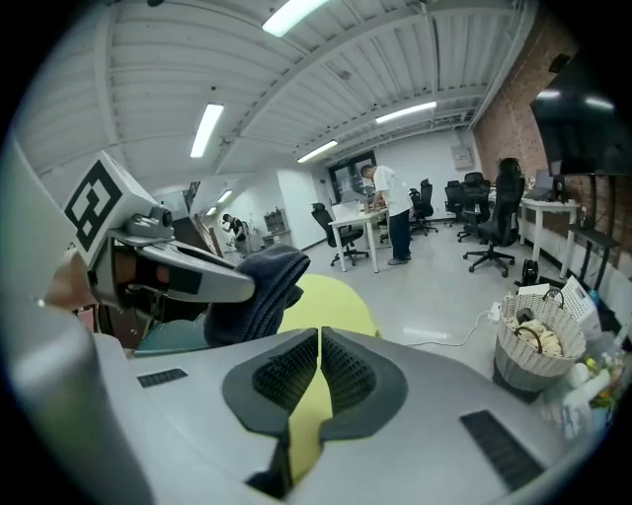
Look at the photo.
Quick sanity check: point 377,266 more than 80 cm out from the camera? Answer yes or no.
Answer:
yes
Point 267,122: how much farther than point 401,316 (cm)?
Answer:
The gap is 107 cm.
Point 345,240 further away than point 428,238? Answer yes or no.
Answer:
no
